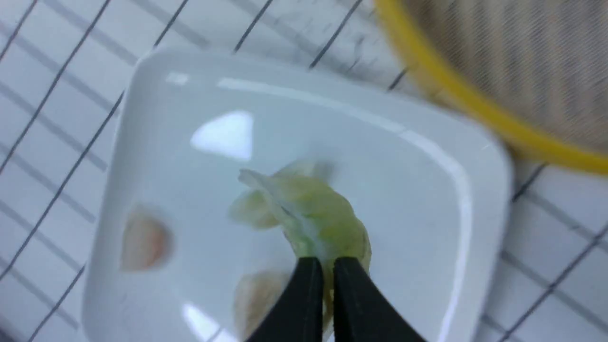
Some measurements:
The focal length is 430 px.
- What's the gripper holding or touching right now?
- Its dark tips are at a pale green, leaf-like piece over the white dish.
- Tell me the distance from the viewpoint to point (x=598, y=280). A rough figure will do. Tell me briefly.
- Close to 25 centimeters.
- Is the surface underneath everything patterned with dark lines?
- Yes, crossing lines
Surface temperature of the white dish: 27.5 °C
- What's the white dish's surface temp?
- 27.5 °C
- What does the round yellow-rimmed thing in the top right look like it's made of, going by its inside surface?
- Woven material, maybe wicker or mesh
- Give me the depth of point (x=255, y=59). A rough figure will do. Answer in a sentence.
- I'd say 25 centimeters.
- Compute the norm of the vector from the spot at (x=427, y=142) to point (x=67, y=97). A rough figure will do. Answer in a sentence.
- They're about 23 centimeters apart.
- From where the camera is, is the spot at (x=427, y=142) the more distant one compared to point (x=586, y=167)? True or false?
- True.
